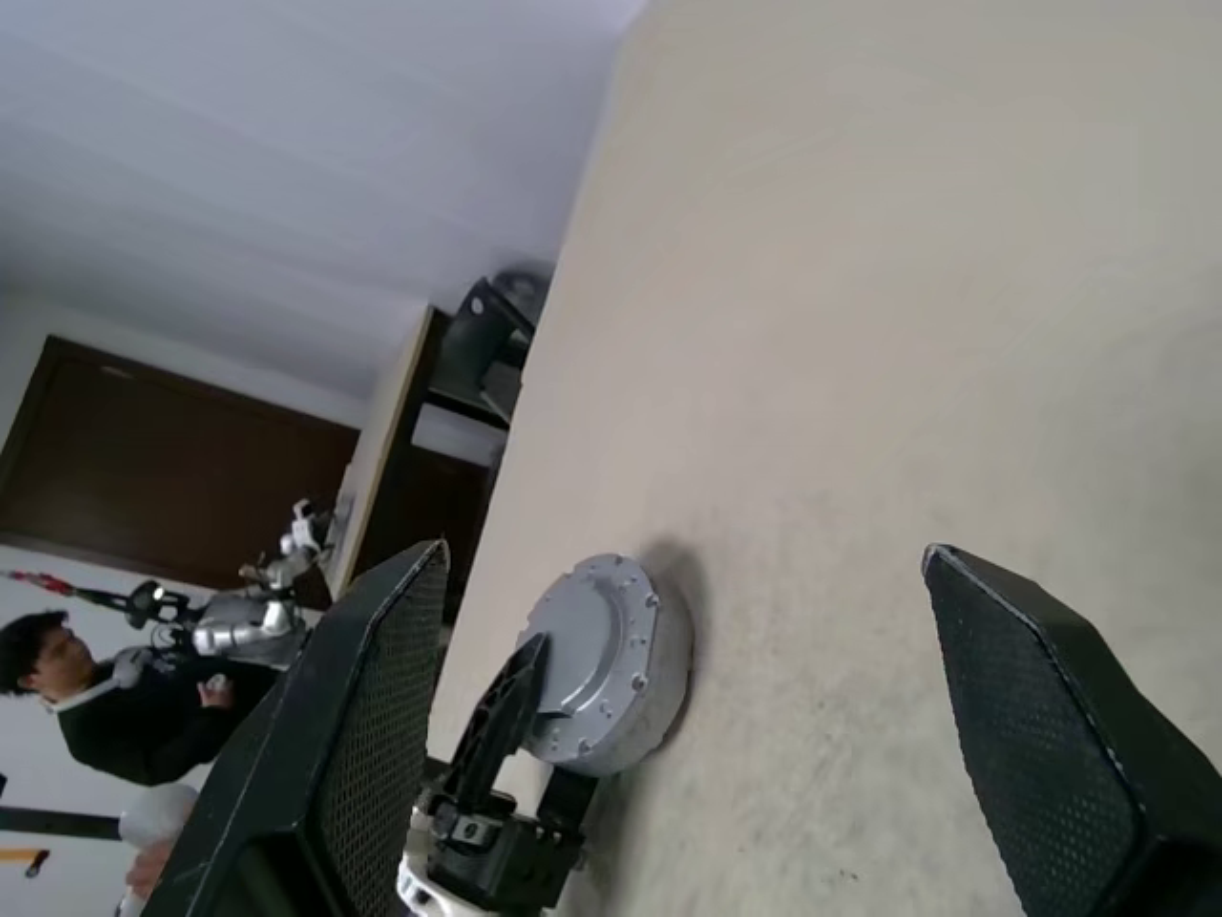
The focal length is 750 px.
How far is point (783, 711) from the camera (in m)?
0.256
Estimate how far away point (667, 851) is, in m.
0.286
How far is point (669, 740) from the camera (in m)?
0.307
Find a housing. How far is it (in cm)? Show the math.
Position in the image: (602, 650)
Endpoints: (581, 772), (624, 556)
Size in pixels = √((624 - 581)² + (772 - 556)²) = 220 px
Actual size ≈ 9.3 cm
Distance = focal length × actual size / size in pixels = 750 × 9.3 / 220 = 31.7 cm
